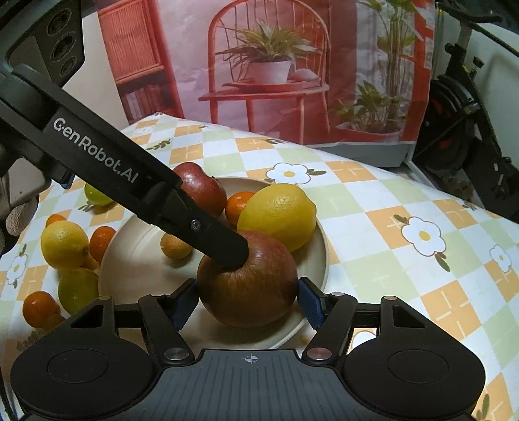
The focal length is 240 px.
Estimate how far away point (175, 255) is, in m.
0.20
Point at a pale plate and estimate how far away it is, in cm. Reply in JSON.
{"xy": [136, 269], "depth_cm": 20.9}
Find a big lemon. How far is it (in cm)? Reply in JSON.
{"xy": [64, 242], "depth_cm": 19.1}
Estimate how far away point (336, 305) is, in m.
0.09
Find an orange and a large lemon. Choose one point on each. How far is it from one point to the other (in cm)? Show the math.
Orange: pixel (236, 202), depth ≈ 22.0 cm
Large lemon: pixel (280, 211), depth ≈ 17.4 cm
Gap in the image plane ≈ 3.5 cm
Depth gap = 22.0 - 17.4 = 4.6 cm
Total distance = √(gap in the image plane² + depth gap²) = √(3.5² + 4.6²) = 5.8 cm
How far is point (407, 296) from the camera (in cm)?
16.4
